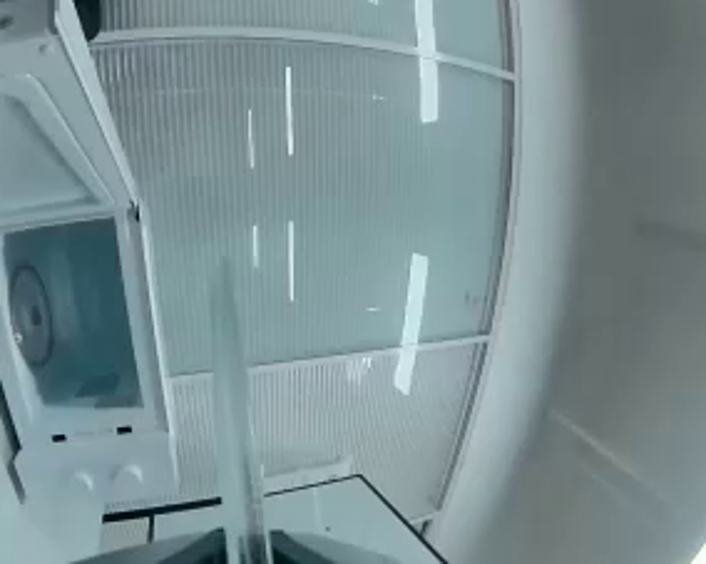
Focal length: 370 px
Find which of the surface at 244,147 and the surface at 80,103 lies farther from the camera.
surface at 244,147

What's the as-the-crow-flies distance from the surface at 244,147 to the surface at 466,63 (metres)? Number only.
1.003

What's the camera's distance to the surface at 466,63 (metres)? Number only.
1.529

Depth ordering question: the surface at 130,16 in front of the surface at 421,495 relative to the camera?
yep

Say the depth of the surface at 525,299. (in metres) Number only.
1.987

